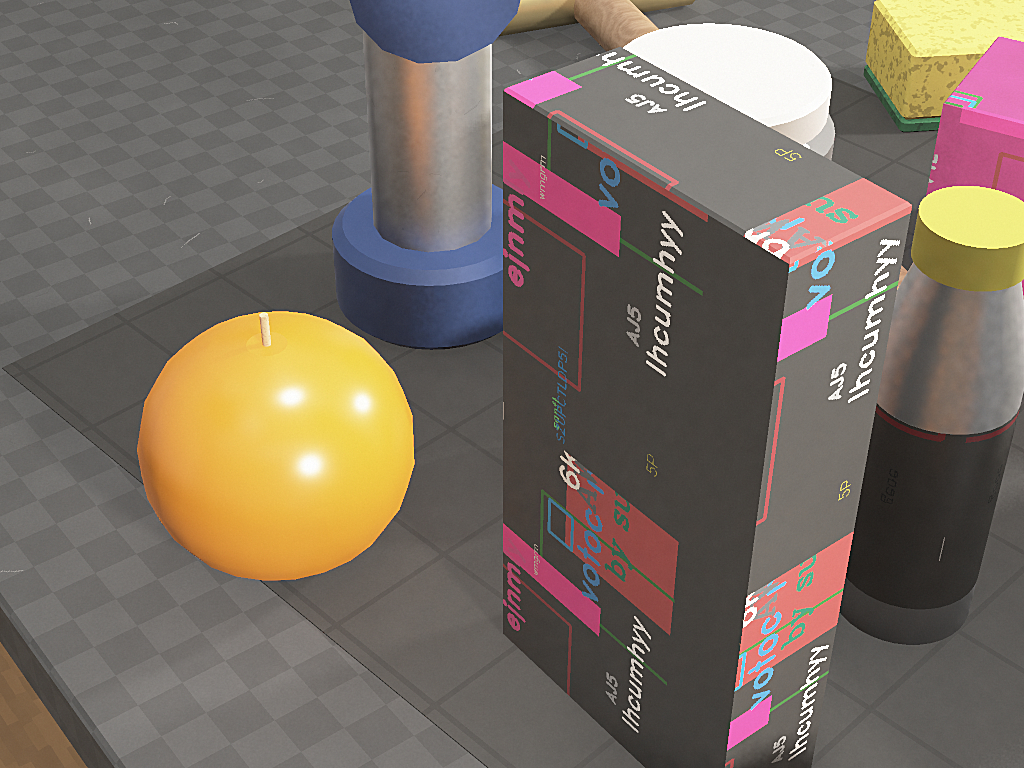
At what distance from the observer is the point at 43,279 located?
0.633m

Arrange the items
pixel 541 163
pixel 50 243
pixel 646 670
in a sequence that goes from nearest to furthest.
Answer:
pixel 541 163
pixel 646 670
pixel 50 243

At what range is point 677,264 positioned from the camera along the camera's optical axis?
1.136 feet

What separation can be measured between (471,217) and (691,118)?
22.7 cm

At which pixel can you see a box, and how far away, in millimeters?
(684, 407), 364 millimeters

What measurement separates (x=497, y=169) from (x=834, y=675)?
0.999ft

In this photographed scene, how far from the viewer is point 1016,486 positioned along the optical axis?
538mm

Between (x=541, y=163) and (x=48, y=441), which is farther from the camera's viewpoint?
(x=48, y=441)

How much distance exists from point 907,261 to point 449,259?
19.0 cm

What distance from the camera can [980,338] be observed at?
418mm

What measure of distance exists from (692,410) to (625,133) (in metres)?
0.063

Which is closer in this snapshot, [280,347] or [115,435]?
[280,347]

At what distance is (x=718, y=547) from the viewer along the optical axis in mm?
375

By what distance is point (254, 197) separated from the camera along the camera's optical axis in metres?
0.681

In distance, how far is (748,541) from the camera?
364mm

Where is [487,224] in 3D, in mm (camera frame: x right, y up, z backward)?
(-9, 58, -594)

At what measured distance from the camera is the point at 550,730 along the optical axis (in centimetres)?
45.5

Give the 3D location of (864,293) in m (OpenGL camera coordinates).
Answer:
(0.074, 0.019, -0.340)
